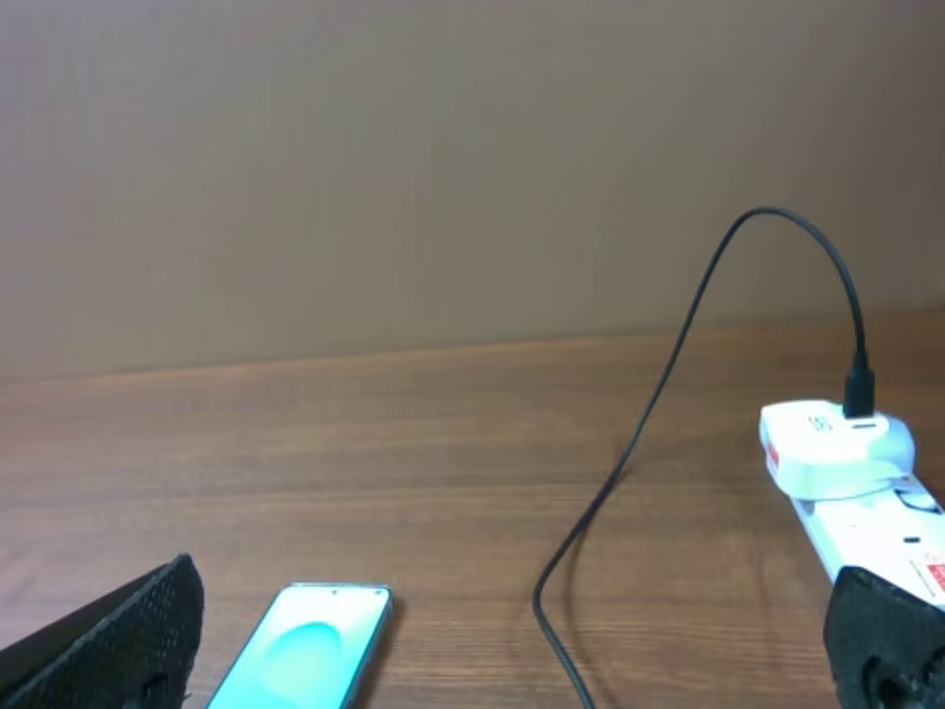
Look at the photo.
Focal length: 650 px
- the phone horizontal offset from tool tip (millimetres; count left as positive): +103
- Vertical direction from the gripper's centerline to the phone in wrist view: down
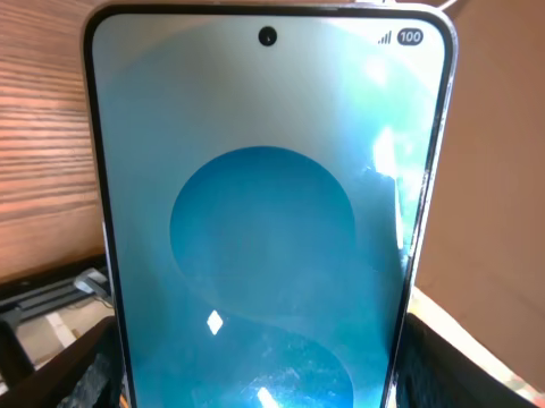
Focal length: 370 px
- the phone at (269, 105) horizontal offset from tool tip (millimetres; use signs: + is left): -3
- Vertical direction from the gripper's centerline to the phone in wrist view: up
